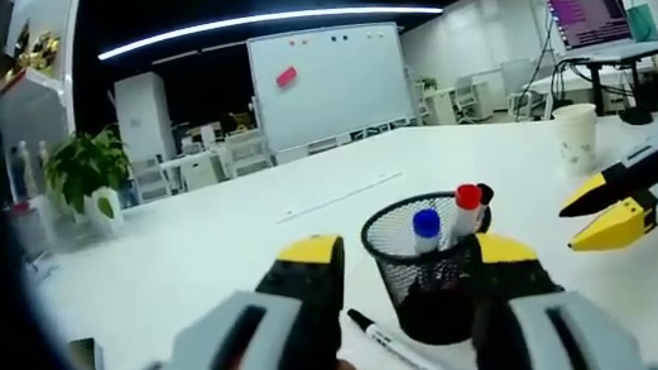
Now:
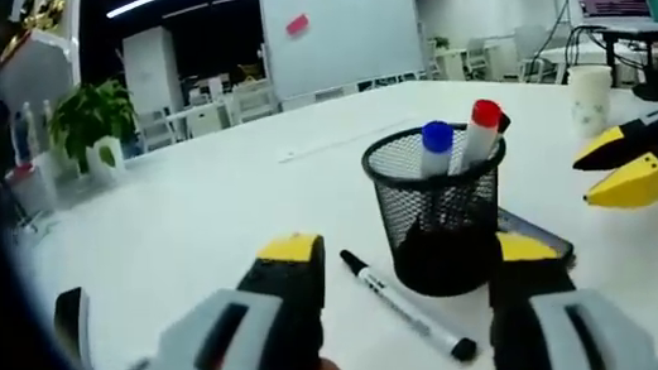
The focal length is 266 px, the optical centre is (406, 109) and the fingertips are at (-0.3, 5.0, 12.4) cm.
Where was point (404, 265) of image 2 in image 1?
[407, 320]
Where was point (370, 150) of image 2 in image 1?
[368, 224]
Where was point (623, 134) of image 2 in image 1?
[605, 180]
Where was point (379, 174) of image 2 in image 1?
[377, 251]
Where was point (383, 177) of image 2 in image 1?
[381, 254]
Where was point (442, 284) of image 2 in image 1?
[443, 334]
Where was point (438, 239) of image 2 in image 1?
[436, 295]
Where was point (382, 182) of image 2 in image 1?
[380, 258]
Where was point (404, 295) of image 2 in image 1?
[410, 346]
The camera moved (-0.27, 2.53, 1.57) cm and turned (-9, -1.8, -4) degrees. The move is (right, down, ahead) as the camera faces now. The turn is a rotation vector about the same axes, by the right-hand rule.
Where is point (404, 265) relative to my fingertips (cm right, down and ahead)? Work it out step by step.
Match in image 1: (407, 320)
Lens distortion: too large to triangulate
Depth ≈ 15.4 cm
Right of the camera ≈ -0.1 cm
Down from the camera ≈ 10.4 cm
Offset = (right, down, depth) − fingertips = (-0.1, 10.4, 15.4) − (-0.3, 5.0, 12.4) = (0.2, 5.4, 3.0) cm
Between the fingers? no
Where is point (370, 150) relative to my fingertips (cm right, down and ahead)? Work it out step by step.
Match in image 1: (368, 224)
Lens distortion: too large to triangulate
Depth ≈ 17.7 cm
Right of the camera = (x − centre x) × depth ÷ focal length = (370 − 406) × 17.7 ÷ 266 = -2.4 cm
Down from the camera = (y − centre y) × depth ÷ focal length = (150 − 109) × 17.7 ÷ 266 = 2.7 cm
Offset = (right, down, depth) − fingertips = (-2.4, 2.7, 17.7) − (-0.3, 5.0, 12.4) = (-2.1, -2.3, 5.3) cm
Between the fingers? no
